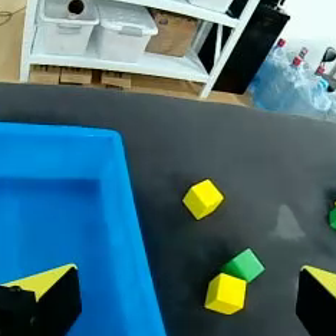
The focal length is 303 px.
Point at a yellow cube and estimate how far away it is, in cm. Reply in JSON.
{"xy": [203, 198], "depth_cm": 33.9}
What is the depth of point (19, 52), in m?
1.508
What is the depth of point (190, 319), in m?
0.267
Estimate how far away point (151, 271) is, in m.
0.286
